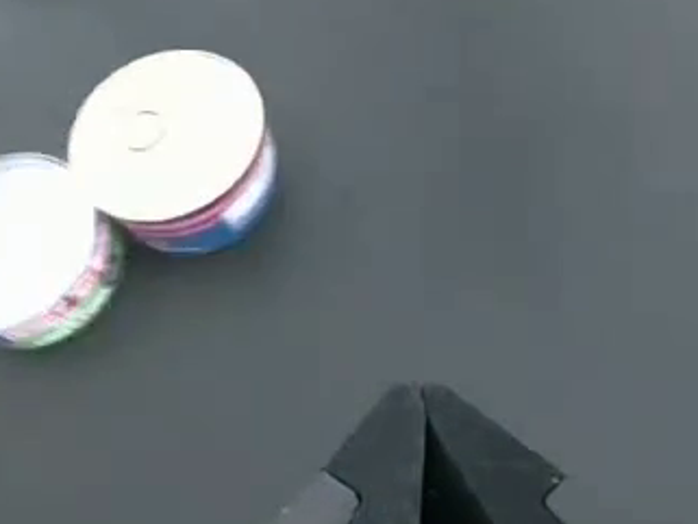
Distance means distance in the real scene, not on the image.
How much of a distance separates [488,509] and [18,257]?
11.27 inches

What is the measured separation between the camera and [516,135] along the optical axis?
32.4 centimetres

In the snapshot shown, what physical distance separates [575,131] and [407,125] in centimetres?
7.7

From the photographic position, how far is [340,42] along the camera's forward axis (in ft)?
1.192

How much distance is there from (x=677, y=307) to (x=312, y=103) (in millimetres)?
192

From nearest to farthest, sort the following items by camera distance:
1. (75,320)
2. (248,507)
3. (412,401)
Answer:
(412,401), (248,507), (75,320)

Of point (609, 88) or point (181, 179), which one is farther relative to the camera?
point (609, 88)

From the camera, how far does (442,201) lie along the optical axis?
317 millimetres

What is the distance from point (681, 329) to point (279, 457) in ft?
0.554

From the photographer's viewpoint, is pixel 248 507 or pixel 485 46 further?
pixel 485 46

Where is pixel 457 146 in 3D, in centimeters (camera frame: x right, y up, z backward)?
(5.0, 5.3, -32.7)

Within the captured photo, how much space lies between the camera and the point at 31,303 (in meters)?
0.295

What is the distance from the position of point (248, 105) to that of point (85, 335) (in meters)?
0.128

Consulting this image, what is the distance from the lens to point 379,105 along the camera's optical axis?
1.126 ft

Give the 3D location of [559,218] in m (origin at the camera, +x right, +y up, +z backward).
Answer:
(0.091, 0.019, -0.305)

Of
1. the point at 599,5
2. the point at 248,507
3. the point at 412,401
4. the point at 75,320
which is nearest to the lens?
the point at 412,401

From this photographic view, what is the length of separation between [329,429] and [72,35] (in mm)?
267

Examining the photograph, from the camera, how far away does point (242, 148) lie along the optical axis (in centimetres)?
29.5

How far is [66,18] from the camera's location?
40.4cm

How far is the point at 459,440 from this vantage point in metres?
0.081

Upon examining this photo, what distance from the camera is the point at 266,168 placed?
1.025 ft

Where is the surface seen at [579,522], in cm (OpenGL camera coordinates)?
(2.1, -2.3, -6.2)

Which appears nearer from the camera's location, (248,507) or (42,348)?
(248,507)
